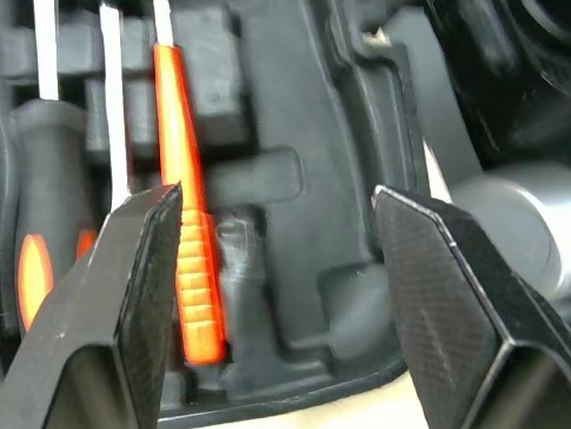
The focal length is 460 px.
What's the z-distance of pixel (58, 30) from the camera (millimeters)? 150
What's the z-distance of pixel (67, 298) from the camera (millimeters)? 62
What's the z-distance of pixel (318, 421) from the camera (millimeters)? 160
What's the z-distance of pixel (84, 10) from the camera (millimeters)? 157
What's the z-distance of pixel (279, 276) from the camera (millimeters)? 148
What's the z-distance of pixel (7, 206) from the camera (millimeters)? 135
